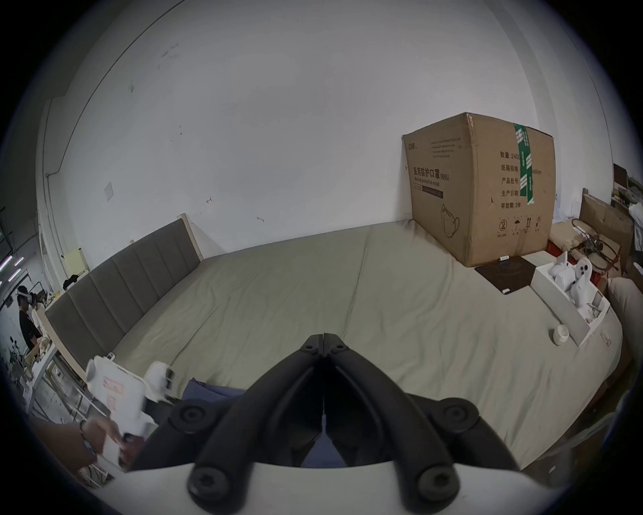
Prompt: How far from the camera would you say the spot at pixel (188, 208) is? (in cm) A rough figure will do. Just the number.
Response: 113

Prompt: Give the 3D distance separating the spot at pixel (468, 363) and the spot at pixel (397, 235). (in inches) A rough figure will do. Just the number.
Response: 27

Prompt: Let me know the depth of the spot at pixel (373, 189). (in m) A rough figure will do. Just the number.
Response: 1.02

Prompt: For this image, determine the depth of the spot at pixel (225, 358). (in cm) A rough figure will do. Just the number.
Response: 41

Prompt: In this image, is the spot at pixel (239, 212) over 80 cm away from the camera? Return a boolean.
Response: true

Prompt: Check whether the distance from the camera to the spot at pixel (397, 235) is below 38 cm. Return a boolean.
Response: false

